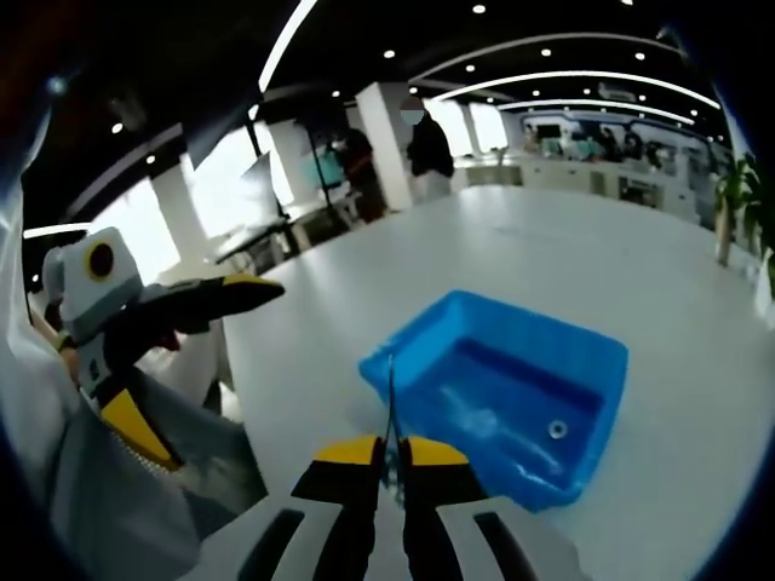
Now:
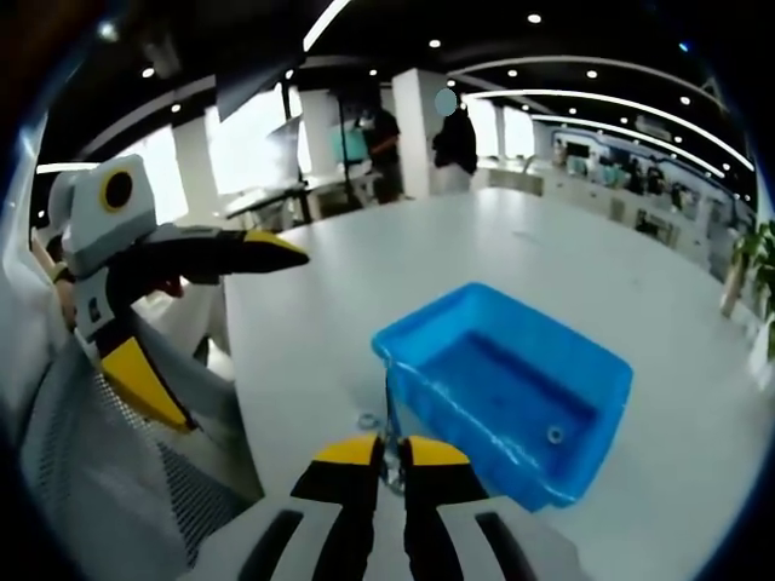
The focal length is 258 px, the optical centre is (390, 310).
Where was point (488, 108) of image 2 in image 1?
[454, 108]
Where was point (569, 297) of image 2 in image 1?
[559, 284]
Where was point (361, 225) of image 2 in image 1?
[347, 248]
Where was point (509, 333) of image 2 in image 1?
[498, 335]
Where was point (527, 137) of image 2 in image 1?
[497, 129]
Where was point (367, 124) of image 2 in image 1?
[339, 145]
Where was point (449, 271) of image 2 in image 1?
[436, 281]
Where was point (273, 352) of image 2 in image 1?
[275, 390]
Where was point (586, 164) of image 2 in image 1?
[560, 143]
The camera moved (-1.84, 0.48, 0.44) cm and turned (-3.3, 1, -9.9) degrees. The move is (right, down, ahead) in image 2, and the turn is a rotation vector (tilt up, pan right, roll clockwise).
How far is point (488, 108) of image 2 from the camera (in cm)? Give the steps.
In image 1: (454, 108)
Lens distortion: too large to triangulate
Depth by eye: about 366.2 cm
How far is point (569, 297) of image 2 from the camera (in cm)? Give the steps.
In image 1: (559, 284)
Lens distortion: too large to triangulate
Depth by eye: about 29.2 cm
